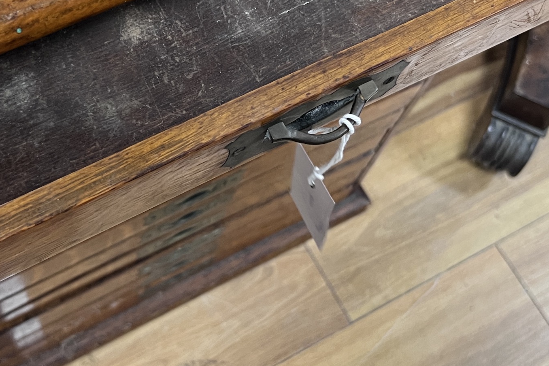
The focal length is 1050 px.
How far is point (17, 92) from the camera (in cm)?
44.5
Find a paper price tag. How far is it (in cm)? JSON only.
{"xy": [311, 197], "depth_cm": 51.3}
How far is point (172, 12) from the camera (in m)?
0.465
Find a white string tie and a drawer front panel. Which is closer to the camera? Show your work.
White string tie: pixel (341, 146), depth ≈ 50.4 cm
Drawer front panel: pixel (204, 136), depth ≈ 42.1 cm
Depths: 42.1 < 50.4
Closer to the camera: drawer front panel
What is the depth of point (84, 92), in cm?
44.6
